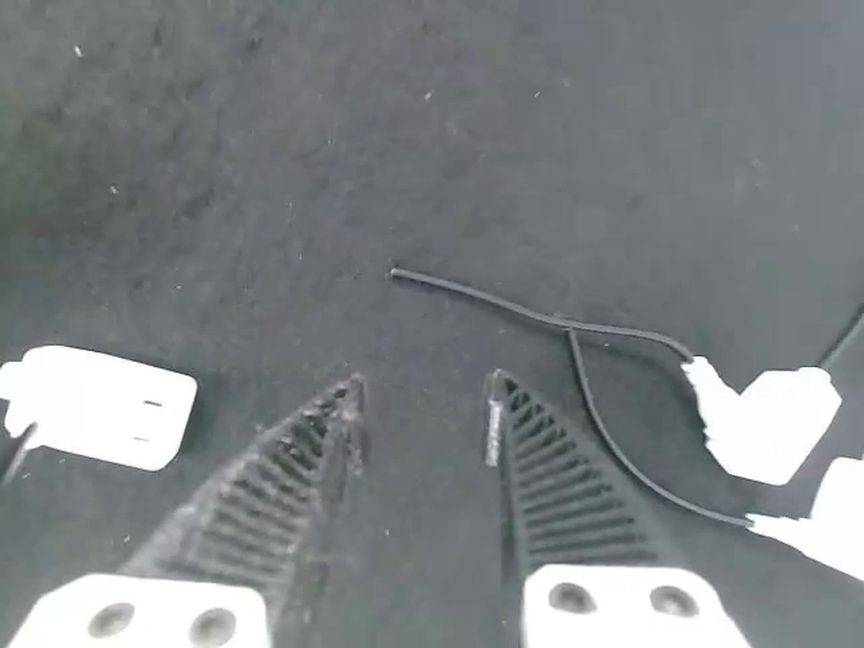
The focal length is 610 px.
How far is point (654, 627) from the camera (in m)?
0.072
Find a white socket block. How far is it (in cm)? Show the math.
Position in the image: (95, 407)
Opposite edges: (82, 454), (103, 354)
Apparent size = √((103 - 82)² + (454 - 354)²) = 102 px
Physical size ≈ 3.3 cm
Depth = focal length · physical size / apparent size = 610 · 3.3 / 102 = 19.7 cm
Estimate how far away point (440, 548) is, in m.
0.229
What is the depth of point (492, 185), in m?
0.235
